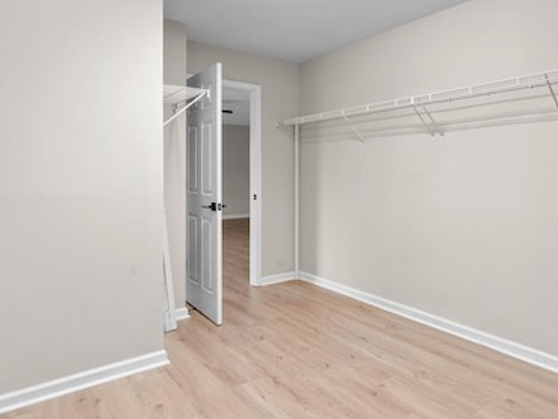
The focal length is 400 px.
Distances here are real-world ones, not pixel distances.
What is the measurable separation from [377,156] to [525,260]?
1.50 meters

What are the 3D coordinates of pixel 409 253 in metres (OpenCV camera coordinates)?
(1.10, 0.36, 3.24)

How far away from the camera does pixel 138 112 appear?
2497 mm

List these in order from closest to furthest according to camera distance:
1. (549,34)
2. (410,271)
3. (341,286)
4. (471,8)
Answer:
(549,34) → (471,8) → (410,271) → (341,286)

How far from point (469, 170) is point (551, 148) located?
57cm

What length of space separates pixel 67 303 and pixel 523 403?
2506 mm

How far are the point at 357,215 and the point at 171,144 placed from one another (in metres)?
1.77

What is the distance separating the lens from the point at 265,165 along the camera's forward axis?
4.25m

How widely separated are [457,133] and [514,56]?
0.65 m

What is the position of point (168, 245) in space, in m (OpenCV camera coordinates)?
(-0.85, 0.27, 3.41)

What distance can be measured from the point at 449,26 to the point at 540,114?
98cm

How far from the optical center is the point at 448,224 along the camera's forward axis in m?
2.90

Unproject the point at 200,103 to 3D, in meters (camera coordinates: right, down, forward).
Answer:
(-0.65, -0.92, 3.46)

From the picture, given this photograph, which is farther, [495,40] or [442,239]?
[442,239]

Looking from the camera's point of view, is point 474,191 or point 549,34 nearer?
point 549,34

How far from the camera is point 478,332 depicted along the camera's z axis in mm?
2746

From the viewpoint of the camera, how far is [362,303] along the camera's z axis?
3.69m

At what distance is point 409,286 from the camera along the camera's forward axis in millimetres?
3268

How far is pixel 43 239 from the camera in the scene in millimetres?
2326

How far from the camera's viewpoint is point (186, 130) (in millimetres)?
3767

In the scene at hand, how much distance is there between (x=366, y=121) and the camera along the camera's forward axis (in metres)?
3.53

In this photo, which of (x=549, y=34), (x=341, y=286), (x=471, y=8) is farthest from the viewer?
(x=341, y=286)

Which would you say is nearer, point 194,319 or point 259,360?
point 259,360
